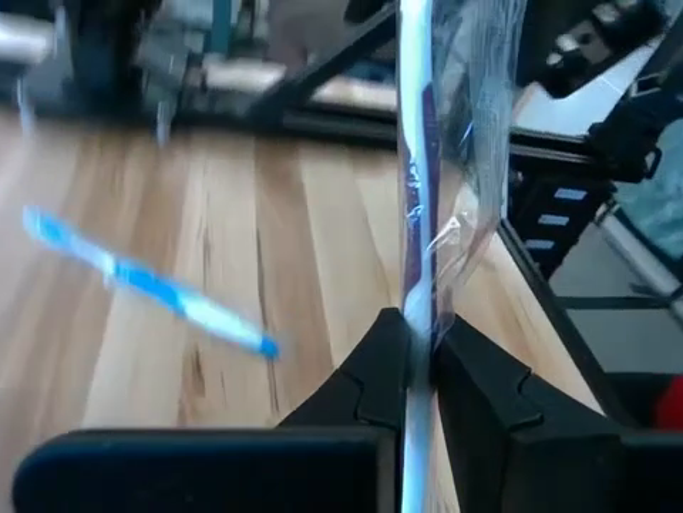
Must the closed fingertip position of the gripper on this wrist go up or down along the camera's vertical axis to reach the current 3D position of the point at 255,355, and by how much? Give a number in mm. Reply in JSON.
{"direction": "down", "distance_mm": 40}

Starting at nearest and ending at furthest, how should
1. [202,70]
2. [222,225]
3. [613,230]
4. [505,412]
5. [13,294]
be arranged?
1. [505,412]
2. [13,294]
3. [222,225]
4. [202,70]
5. [613,230]

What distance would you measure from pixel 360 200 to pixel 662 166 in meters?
2.082

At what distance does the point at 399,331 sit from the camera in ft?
0.303

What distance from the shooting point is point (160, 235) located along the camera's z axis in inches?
13.50

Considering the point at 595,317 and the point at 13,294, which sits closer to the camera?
the point at 13,294

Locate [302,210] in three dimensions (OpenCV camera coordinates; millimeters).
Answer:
(-33, -40, 400)

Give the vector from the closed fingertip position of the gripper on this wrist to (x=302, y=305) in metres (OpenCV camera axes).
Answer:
(-0.045, 0.014, 0.211)

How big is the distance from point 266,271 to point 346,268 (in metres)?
0.060

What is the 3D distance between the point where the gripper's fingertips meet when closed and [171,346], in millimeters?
208

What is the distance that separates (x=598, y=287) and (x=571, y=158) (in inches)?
58.08

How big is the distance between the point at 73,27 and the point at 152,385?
31.0 centimetres

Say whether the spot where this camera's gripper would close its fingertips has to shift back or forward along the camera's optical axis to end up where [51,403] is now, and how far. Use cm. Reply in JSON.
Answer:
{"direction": "forward", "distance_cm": 13.2}

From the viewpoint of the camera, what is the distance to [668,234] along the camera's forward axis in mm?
1894

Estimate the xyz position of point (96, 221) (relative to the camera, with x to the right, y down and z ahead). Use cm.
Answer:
(-17.4, -2.5, 34.1)

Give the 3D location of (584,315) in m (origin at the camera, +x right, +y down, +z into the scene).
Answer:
(0.905, 0.221, 1.646)

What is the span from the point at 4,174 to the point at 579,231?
63.2 cm

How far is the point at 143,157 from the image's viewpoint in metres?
0.409

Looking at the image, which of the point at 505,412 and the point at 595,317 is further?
the point at 595,317

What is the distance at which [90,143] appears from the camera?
16.10 inches

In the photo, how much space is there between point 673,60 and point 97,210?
23.58 inches

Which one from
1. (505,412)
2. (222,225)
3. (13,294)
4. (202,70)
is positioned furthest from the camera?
(202,70)

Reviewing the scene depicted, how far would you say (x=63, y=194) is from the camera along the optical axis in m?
0.356

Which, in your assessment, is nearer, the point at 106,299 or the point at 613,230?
the point at 106,299

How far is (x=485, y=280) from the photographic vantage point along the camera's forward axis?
14.96 inches

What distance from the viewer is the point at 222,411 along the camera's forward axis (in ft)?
0.829

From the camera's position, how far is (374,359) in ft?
0.258
